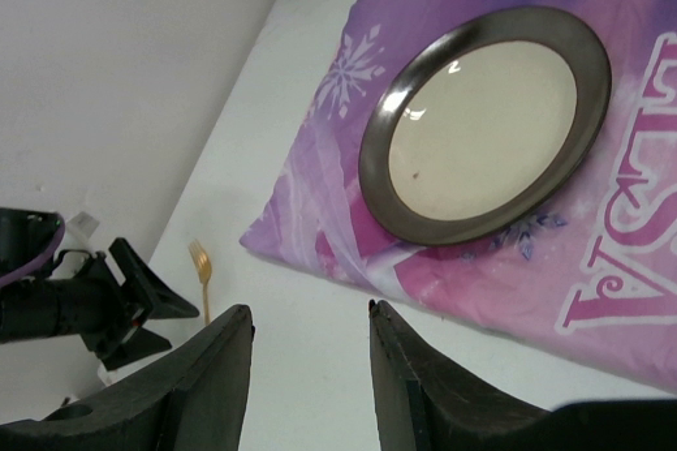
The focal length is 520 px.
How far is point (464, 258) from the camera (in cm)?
40.2
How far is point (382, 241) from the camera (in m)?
0.47
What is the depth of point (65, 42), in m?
0.68
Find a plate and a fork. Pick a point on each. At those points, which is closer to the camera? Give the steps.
Plate: at (490, 125), depth ~ 43.3 cm
Fork: at (202, 275), depth ~ 66.1 cm
Compare the depths: 43.3 < 66.1
Closer to the camera: plate
